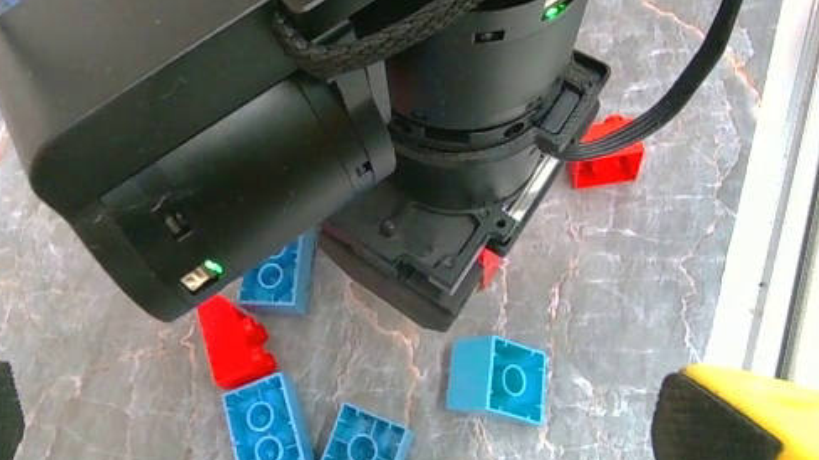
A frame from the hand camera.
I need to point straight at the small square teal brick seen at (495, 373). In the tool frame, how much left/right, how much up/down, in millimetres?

right: 70 millimetres, down: 143 millimetres

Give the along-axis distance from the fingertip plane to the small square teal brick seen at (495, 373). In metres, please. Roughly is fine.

0.15 metres

